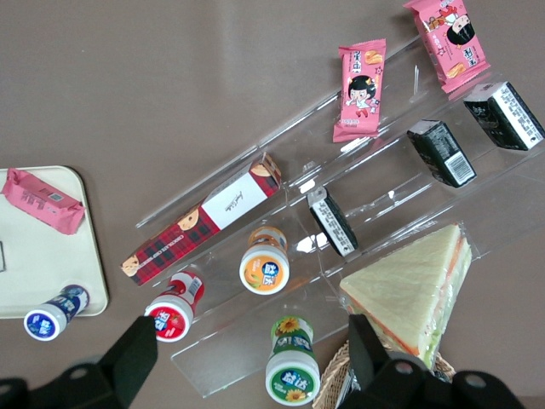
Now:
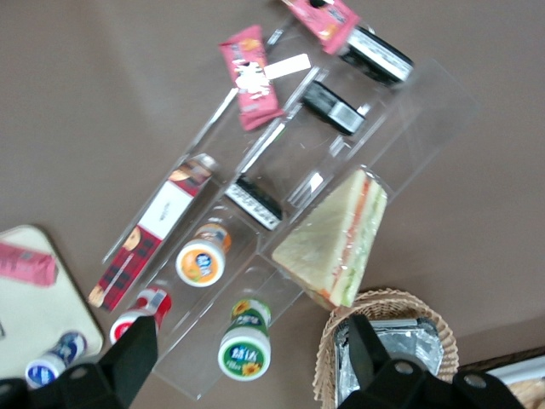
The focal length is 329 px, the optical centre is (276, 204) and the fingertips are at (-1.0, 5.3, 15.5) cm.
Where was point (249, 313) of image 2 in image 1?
[300, 335]
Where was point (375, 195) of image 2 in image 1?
[465, 254]
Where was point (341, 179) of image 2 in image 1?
[432, 227]
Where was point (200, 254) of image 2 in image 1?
[269, 262]
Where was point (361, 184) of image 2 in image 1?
[456, 240]
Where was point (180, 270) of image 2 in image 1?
[241, 272]
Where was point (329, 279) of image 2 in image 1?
[421, 338]
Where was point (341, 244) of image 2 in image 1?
[435, 302]
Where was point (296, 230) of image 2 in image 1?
[374, 266]
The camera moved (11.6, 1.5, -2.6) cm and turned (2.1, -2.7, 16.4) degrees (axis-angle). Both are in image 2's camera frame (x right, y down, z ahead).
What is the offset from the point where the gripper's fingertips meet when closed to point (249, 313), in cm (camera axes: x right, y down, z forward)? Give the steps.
Match in image 1: (300, 335)
Lens distortion: small
Corrected for the turn = (300, 335) rotated by (-2.1, 2.7, -16.4) degrees = (355, 335)
Parallax in x = 355 − 249 = 106 px
Pixels from centre = 355 − 276 = 79 px
Depth = (focal length × move right − pixels from centre × move ahead) ÷ parallax = (329 × 11.6 − 79 × (-2.6)) ÷ 106 = (3816.4 − (-205.4)) ÷ 106 = 4021.8 ÷ 106 = 37.9 cm
Right of the camera = (x − centre x) × depth ÷ focal length = (249 − 276) × 37.9 ÷ 329 = -3.1 cm
Down from the camera = (y − centre y) × depth ÷ focal length = (313 − 204) × 37.9 ÷ 329 = 12.6 cm
From the fingertips = (right, down, depth) − fingertips = (-3.1, 12.6, 37.9) − (-1.0, 5.3, 15.5) = (-2.1, 7.3, 22.4) cm
Would the fingertips close on that exact spot? no
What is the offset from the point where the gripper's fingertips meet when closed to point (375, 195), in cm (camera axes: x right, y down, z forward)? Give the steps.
Match in image 1: (465, 254)
Lens distortion: small
Corrected for the turn = (465, 254) rotated by (-2.1, 2.7, -16.4) degrees = (495, 208)
Parallax in x = 495 − 375 = 120 px
Pixels from centre = 495 − 276 = 219 px
Depth = (focal length × move right − pixels from centre × move ahead) ÷ parallax = (329 × 11.6 − 219 × (-2.6)) ÷ 120 = (3816.4 − (-569.4)) ÷ 120 = 4385.8 ÷ 120 = 36.5 cm
Right of the camera = (x − centre x) × depth ÷ focal length = (375 − 276) × 36.5 ÷ 329 = 11.0 cm
Down from the camera = (y − centre y) × depth ÷ focal length = (195 − 204) × 36.5 ÷ 329 = -1.0 cm
From the fingertips = (right, down, depth) − fingertips = (11.0, -1.0, 36.5) − (-1.0, 5.3, 15.5) = (12.0, -6.3, 21.0) cm
Would the fingertips close on that exact spot? no
